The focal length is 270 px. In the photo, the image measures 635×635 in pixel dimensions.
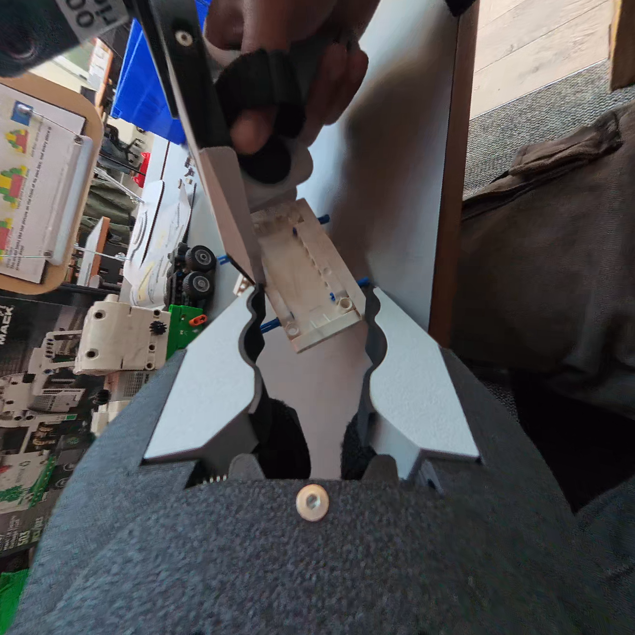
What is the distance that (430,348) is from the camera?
0.305 feet

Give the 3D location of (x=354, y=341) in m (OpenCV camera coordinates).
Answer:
(0.022, 0.014, 0.156)

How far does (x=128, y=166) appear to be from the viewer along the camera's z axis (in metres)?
3.694

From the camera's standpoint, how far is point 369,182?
6.65 inches

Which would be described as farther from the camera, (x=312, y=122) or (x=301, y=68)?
(x=312, y=122)

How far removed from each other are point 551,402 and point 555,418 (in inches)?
0.55

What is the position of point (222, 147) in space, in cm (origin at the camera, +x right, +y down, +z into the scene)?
(-4.1, -7.4, 11.6)

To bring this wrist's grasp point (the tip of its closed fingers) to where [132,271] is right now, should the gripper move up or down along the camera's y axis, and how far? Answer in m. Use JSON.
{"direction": "up", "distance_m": 0.086}

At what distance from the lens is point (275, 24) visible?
111 millimetres

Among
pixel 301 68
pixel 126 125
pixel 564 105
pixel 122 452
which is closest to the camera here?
pixel 122 452

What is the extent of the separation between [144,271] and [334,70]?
0.446m

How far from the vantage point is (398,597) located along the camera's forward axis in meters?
0.039

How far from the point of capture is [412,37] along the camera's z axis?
0.164 metres

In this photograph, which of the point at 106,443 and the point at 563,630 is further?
the point at 106,443

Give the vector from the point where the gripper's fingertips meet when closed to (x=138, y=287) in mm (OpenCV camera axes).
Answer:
(-304, -36, 299)

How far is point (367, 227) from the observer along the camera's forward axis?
0.164 m

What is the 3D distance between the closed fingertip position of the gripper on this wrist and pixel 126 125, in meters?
6.785

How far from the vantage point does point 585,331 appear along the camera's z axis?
19.7cm

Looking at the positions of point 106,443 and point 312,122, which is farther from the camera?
point 312,122

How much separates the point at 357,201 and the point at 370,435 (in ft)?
0.484

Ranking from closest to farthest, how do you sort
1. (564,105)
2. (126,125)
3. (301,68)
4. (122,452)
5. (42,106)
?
(122,452)
(301,68)
(42,106)
(564,105)
(126,125)

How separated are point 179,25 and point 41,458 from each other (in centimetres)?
56.3

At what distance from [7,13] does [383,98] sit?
0.611 feet

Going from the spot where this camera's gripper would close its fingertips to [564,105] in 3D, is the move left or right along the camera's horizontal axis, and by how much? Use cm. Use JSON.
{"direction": "right", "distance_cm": 67.0}

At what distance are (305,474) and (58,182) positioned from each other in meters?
0.590

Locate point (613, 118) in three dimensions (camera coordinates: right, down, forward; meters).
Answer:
(0.206, -0.138, 0.185)

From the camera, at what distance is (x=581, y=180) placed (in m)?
0.193
